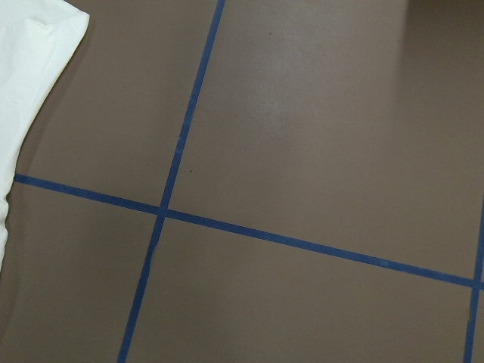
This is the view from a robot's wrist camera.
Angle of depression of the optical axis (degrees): 81°
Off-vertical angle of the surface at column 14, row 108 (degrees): 86°
